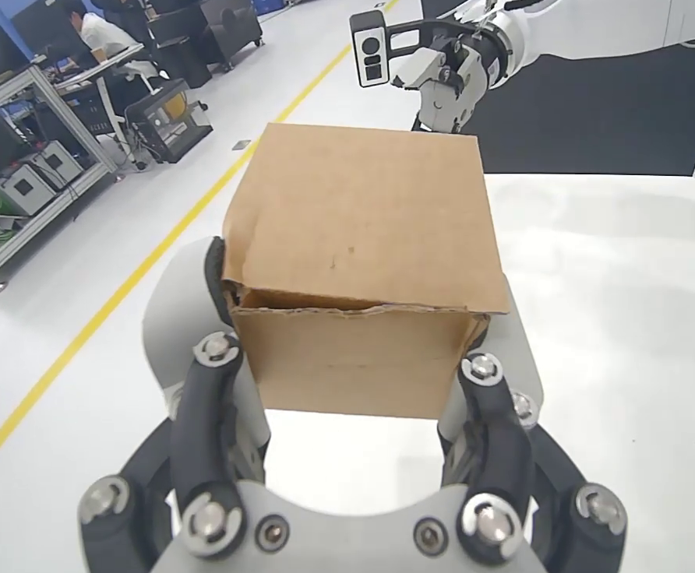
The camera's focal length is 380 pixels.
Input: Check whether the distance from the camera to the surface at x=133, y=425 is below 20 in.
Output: No
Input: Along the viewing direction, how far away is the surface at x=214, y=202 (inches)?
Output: Around 88.3 in
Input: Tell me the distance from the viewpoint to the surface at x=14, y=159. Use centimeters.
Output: Around 263.0 cm
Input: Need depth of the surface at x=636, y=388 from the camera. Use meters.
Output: Around 0.368 m
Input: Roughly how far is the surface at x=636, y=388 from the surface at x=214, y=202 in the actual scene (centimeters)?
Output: Around 225.8 cm
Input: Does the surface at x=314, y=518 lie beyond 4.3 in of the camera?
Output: No
